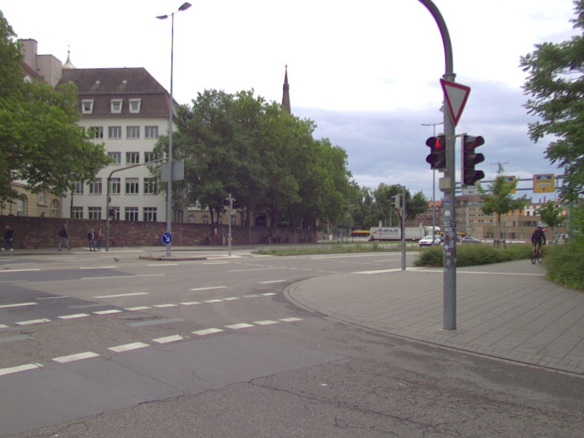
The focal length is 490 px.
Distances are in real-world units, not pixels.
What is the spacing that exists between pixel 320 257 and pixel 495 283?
13.4 metres

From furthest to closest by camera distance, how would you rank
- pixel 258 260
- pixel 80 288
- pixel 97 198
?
pixel 97 198, pixel 258 260, pixel 80 288

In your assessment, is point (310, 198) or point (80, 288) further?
point (310, 198)

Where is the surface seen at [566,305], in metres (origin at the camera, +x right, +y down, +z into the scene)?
(5.13, 1.58, 9.86)

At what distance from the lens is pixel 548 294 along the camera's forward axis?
11024 mm

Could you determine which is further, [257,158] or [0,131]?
[257,158]

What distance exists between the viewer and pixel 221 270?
56.5 ft

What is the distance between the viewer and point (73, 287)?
11.3 metres

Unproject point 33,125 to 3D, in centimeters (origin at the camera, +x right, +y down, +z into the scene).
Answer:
(-1651, -579, 2986)

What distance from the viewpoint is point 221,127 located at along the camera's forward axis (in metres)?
57.3

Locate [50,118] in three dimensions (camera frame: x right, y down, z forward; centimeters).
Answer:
(-1544, -623, 3004)

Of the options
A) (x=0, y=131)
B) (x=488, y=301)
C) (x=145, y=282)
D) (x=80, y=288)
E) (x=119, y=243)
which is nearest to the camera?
(x=488, y=301)

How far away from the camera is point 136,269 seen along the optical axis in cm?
1682

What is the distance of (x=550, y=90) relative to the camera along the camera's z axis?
77.0 ft

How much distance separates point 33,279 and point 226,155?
122ft

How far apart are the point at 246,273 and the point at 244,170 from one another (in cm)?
3510

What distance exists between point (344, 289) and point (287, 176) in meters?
42.8

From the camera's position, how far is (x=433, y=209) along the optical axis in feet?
165

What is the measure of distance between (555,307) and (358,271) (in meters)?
8.40

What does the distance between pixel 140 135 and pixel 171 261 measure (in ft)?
136

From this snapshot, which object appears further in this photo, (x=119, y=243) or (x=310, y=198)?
(x=310, y=198)

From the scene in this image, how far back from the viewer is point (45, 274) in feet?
45.6

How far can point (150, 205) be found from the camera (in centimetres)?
5796
